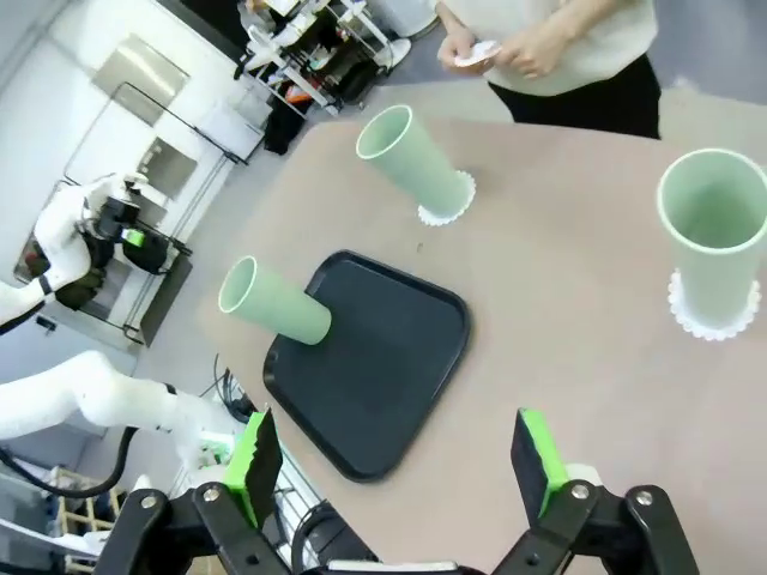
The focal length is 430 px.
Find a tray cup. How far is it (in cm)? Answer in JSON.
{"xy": [396, 144], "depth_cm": 48.0}
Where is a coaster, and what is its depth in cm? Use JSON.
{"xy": [680, 312], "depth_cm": 35.1}
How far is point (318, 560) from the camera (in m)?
0.647
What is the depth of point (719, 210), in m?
0.276
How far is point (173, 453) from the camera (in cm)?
256.2
